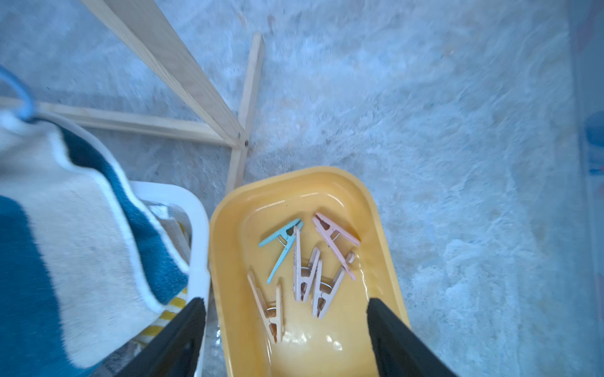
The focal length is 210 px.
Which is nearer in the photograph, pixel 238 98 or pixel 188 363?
pixel 188 363

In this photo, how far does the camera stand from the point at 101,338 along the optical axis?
148mm

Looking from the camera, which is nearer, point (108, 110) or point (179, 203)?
point (179, 203)

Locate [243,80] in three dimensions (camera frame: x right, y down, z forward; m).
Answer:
(-0.063, -0.141, 0.297)

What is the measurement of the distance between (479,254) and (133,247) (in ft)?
1.135

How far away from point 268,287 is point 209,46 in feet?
1.059

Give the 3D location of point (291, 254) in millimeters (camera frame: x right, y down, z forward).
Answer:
(2, 72, 249)

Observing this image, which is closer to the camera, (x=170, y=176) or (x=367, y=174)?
(x=367, y=174)

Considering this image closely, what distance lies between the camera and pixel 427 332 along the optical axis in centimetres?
23.3

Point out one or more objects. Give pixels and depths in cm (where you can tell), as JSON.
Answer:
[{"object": "yellow-striped towel", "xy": [170, 309]}, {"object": "yellow tray", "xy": [222, 227], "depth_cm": 22.1}]

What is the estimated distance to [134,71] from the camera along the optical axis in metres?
0.314

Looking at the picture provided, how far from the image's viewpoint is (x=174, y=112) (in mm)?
301

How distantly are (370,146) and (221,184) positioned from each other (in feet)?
0.643

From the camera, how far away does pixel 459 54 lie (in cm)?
26.4

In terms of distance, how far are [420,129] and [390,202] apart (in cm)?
9.2

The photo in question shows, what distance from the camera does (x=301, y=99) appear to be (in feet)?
0.917

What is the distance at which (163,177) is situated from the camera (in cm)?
29.1

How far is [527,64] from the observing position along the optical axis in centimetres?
25.4
